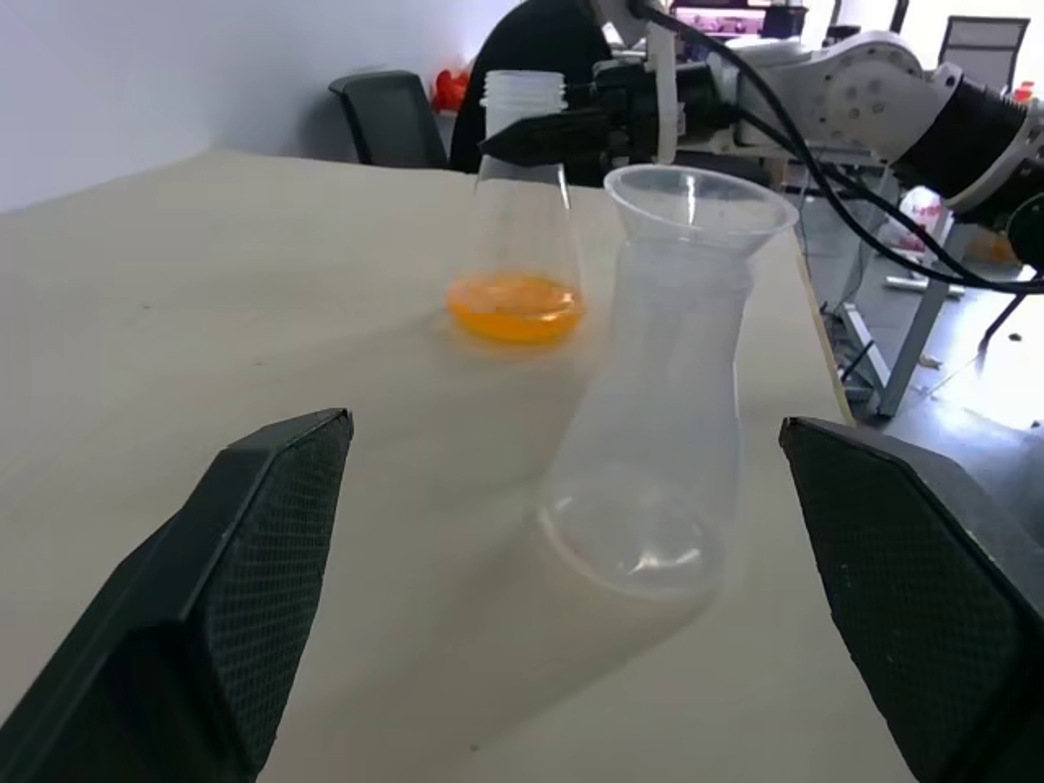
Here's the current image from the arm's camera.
- How wide do my fingers need to spread to hold the orange liquid? Give it in centimeters.
= 4.4
- Estimate the distance between the camera and the orange liquid. Give it in centimeters.
= 40.4
- Figure out the length of the orange liquid. Give it in centimeters.
= 8.8
